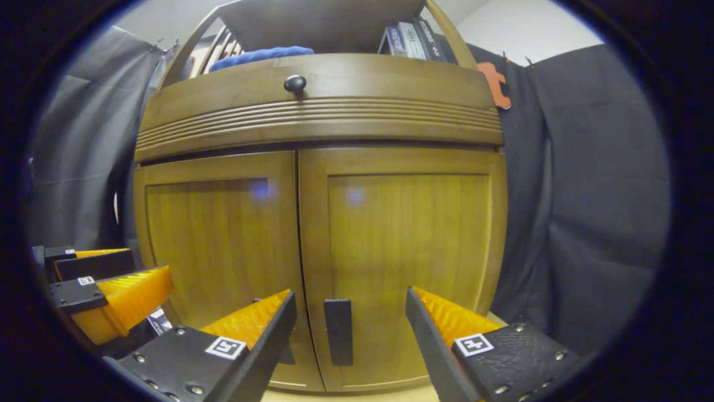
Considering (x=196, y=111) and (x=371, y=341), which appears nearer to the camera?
(x=196, y=111)

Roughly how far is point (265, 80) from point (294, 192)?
0.165 metres

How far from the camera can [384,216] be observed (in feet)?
0.726

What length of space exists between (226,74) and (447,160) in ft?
1.020

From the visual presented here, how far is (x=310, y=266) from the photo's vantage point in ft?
0.708

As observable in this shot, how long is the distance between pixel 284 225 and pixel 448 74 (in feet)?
1.006

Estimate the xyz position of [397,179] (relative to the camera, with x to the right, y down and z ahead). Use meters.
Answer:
(0.042, -0.025, 0.220)

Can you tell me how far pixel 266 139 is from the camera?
204 millimetres

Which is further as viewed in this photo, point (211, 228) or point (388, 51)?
point (388, 51)

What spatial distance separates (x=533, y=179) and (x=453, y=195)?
2.524 feet

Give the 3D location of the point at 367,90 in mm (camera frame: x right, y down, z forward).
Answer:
(13, -144, 218)

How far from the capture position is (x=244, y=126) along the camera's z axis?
0.201 metres

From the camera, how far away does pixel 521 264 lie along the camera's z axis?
689mm

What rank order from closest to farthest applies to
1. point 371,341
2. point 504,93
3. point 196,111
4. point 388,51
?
1. point 196,111
2. point 371,341
3. point 388,51
4. point 504,93

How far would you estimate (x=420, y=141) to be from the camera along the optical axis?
22.5 cm

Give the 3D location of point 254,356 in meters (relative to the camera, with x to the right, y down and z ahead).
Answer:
(-0.045, 0.079, 0.063)

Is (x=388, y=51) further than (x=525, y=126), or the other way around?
(x=525, y=126)

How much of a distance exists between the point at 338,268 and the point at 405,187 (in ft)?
0.399

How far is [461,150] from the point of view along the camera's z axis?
22.6cm

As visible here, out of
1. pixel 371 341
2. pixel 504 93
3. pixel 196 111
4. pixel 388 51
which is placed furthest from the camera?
pixel 504 93

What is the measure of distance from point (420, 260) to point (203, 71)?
2.001 ft

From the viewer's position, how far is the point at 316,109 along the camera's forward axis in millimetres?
211

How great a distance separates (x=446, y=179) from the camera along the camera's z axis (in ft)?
0.739
